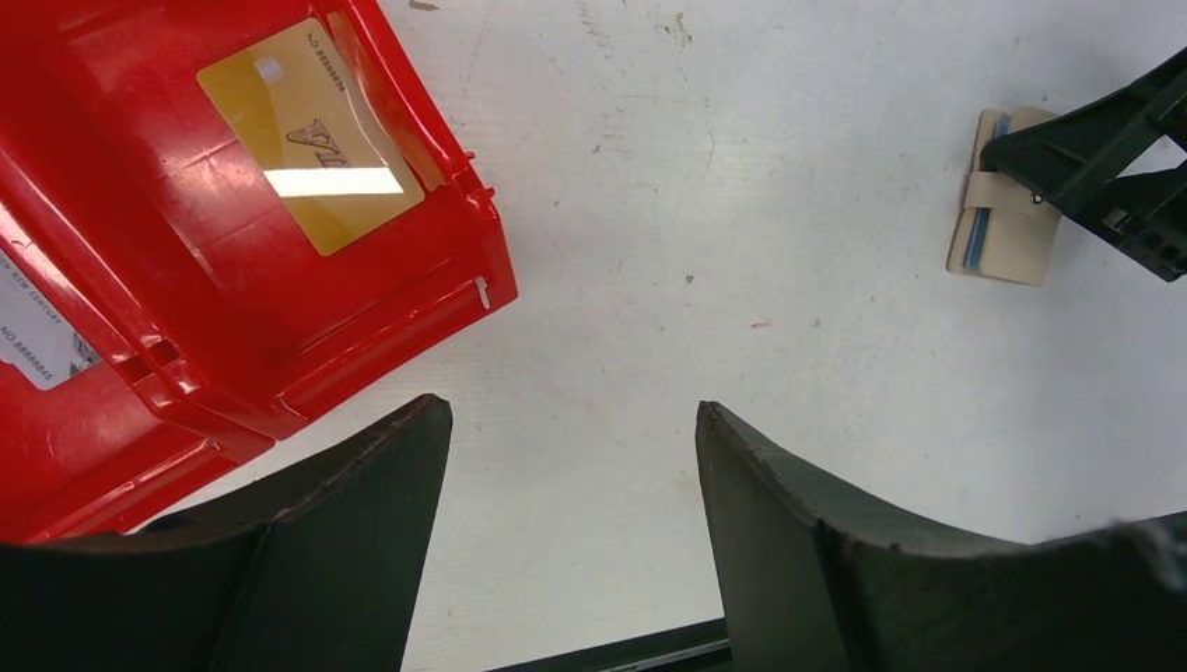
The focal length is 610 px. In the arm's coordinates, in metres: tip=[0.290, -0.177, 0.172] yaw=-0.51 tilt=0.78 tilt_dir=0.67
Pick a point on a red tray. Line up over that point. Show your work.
Red tray: at (199, 321)
Where the gripper would land: (467, 321)
Gap right in the image ≈ -0.105 m
Gap up in the image ≈ 0.011 m
Image right, in the arm's axes = (cos(yaw), sin(yaw)) = (cos(-0.51), sin(-0.51)) = (0.873, -0.488)
Image up, in the arm's axes = (-sin(yaw), cos(yaw)) = (0.488, 0.873)
Move = gap right · image right + gap up · image up = -0.105 · (0.873, -0.488) + 0.011 · (0.488, 0.873) = (-0.086, 0.061) m
Target = tip + move = (0.290, -0.177) + (-0.086, 0.061) = (0.204, -0.116) m
Length of the move = √((-0.086)² + 0.061²) = 0.105 m
Lined up before the move (within 0.02 m)? 0.105 ≥ 0.02, so no
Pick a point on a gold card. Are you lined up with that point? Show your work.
Gold card: at (282, 90)
Where the gripper would land: (467, 321)
Gap right in the image ≈ -0.075 m
Gap up in the image ≈ 0.103 m
Image right, in the arm's axes = (cos(yaw), sin(yaw)) = (cos(-0.51), sin(-0.51)) = (0.873, -0.488)
Image up, in the arm's axes = (-sin(yaw), cos(yaw)) = (0.488, 0.873)
Move = gap right · image right + gap up · image up = -0.075 · (0.873, -0.488) + 0.103 · (0.488, 0.873) = (-0.015, 0.127) m
Target = tip + move = (0.290, -0.177) + (-0.015, 0.127) = (0.275, -0.050) m
Length of the move = √((-0.015)² + 0.127²) = 0.128 m
Lined up (within 0.02 m)? 0.128 ≥ 0.02, so no
